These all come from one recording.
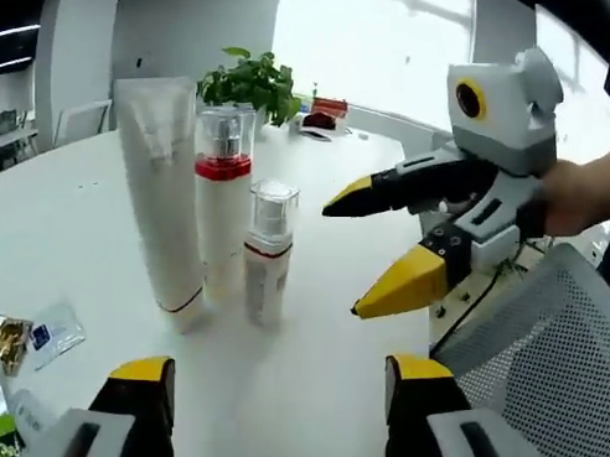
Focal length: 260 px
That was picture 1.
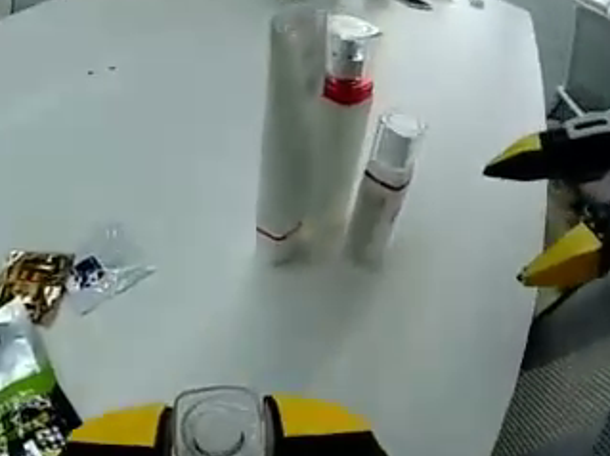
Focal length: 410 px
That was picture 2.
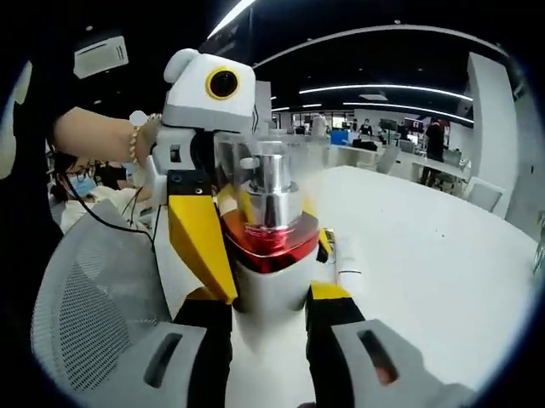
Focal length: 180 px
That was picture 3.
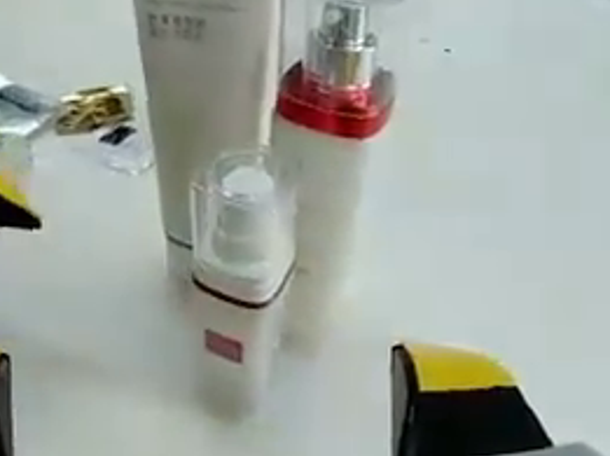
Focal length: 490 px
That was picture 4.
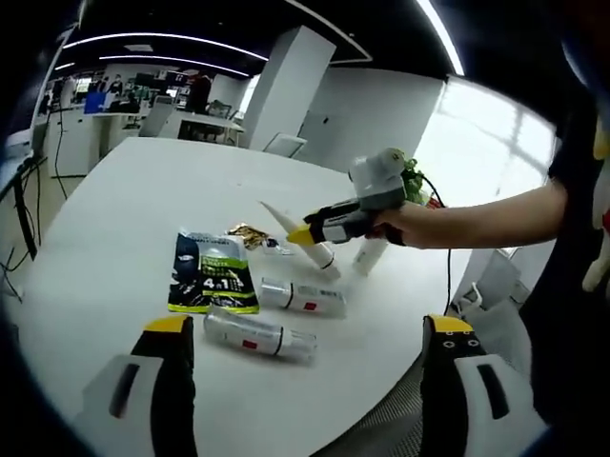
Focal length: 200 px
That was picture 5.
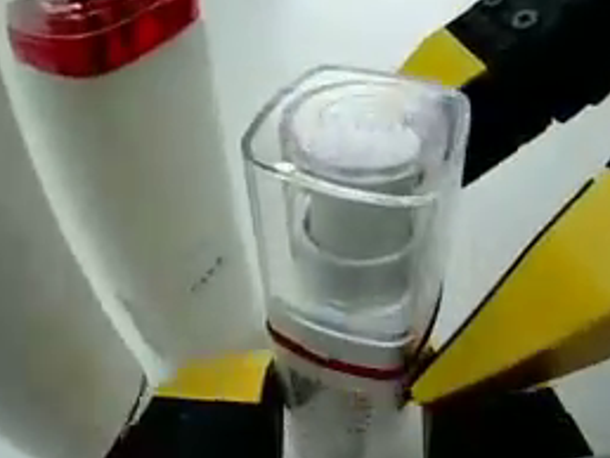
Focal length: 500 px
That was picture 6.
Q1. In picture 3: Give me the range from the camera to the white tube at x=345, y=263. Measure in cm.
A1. 27.5 cm from the camera.

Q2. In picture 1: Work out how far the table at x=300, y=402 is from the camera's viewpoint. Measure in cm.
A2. The depth is 16.0 cm.

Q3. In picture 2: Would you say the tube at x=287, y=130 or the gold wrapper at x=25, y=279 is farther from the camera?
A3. My answer is the gold wrapper.

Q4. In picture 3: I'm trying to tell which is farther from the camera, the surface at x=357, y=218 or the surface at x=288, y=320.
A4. I think the surface at x=357, y=218.

